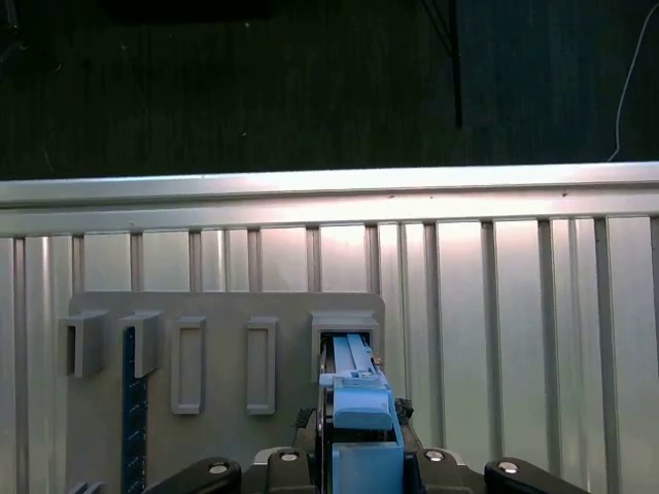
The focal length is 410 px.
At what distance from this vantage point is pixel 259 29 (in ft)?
3.54

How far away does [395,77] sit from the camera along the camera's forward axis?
1088mm

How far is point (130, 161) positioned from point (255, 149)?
0.33 meters

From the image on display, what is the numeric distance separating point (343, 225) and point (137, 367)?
6.16 inches

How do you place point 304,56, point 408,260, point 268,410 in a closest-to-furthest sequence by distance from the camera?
point 268,410
point 408,260
point 304,56

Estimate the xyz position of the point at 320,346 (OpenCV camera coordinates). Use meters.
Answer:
(-0.005, 0.055, 0.235)

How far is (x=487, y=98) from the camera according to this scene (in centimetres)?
110.0

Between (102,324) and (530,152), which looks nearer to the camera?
(102,324)

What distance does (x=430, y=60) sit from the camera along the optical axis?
1.09 meters

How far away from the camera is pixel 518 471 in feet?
0.33

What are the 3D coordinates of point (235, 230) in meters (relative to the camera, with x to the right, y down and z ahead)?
(-0.063, -0.014, 0.274)

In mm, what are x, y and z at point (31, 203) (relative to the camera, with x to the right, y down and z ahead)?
(-199, -32, 269)

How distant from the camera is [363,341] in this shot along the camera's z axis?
8.87 inches

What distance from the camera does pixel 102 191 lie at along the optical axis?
10.63 inches

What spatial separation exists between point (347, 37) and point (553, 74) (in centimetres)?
57.8

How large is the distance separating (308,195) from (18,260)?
0.655ft

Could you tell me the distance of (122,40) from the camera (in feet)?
3.50

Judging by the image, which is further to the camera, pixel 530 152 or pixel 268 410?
pixel 530 152

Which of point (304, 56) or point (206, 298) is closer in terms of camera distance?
point (206, 298)

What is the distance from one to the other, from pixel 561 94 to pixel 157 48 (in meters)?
1.10

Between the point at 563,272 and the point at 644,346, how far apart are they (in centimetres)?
7.5

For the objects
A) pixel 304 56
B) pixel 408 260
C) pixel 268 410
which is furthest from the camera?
pixel 304 56

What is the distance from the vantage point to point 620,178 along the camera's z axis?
10.96 inches
